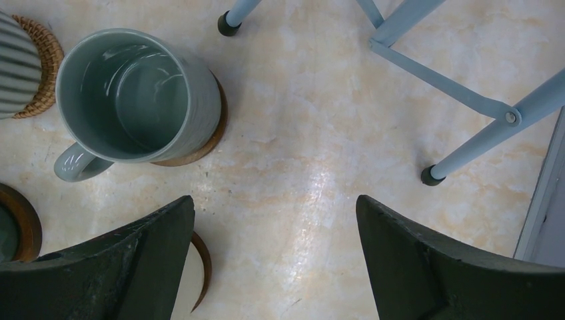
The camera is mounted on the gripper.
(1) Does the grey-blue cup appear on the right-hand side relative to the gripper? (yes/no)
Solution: No.
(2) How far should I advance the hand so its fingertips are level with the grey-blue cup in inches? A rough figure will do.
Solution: About 6 inches.
